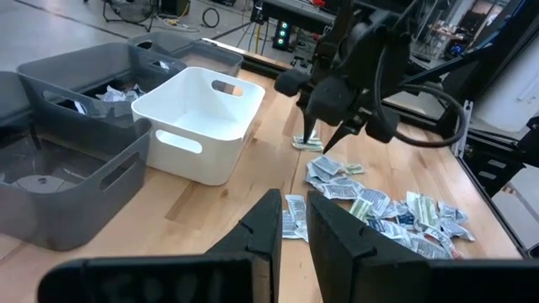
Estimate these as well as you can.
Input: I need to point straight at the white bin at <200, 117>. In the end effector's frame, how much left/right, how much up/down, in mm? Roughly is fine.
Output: 142 millimetres left, then 52 millimetres down
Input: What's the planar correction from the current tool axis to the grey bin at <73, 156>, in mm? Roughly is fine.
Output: 270 millimetres left, then 69 millimetres down
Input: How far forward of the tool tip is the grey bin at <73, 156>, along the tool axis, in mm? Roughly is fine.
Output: 233 millimetres
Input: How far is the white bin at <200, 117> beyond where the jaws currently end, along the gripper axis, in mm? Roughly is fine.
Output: 398 millimetres
